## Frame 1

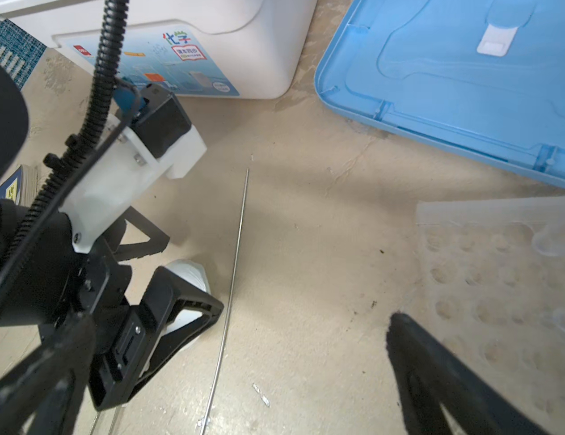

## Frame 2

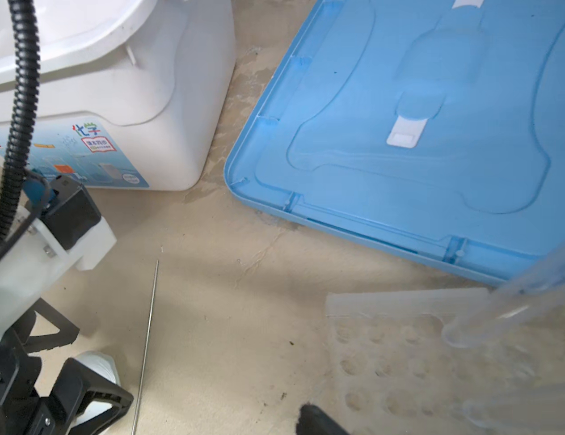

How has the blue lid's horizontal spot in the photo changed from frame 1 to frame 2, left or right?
left

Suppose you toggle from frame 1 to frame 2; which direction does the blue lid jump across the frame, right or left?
left

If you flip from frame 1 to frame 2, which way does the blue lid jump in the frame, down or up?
down

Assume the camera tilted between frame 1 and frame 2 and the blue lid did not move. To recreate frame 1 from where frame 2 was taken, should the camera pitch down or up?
down

